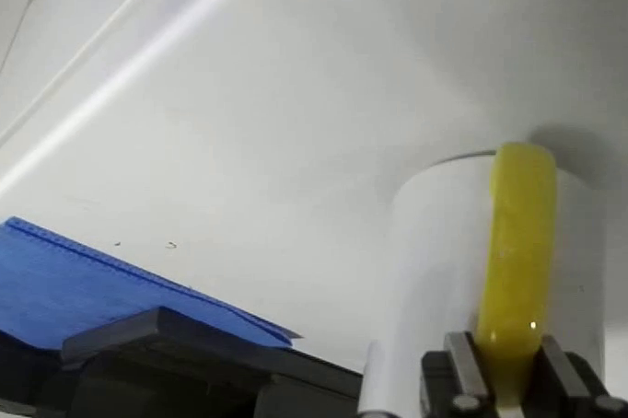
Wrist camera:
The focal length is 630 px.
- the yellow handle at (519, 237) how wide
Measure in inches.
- Around 0.6 inches, I'd say.
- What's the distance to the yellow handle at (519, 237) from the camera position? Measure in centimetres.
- Roughly 16.0 centimetres.
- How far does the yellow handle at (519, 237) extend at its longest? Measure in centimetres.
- About 7.2 centimetres, I think.
